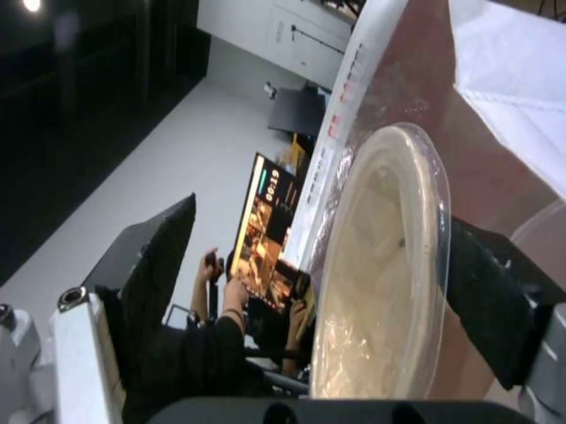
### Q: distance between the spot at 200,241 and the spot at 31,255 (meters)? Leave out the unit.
1.86

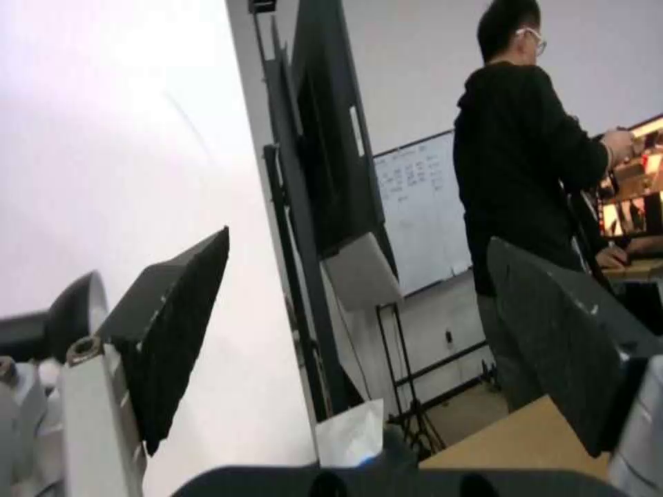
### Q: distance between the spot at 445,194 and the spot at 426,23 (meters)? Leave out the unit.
1.28

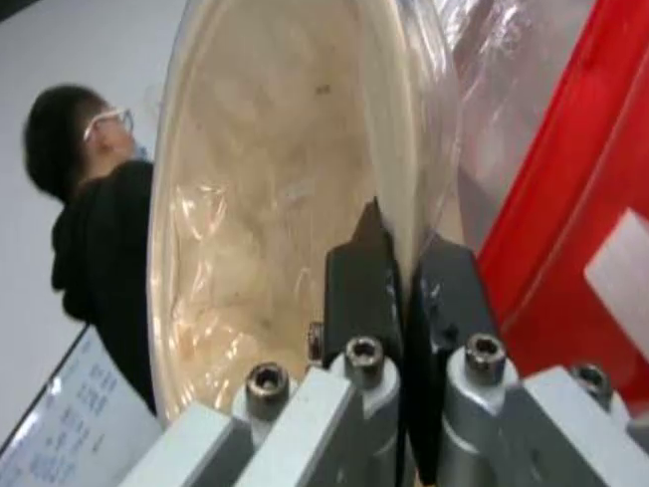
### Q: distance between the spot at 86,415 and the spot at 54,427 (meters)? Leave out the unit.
0.13

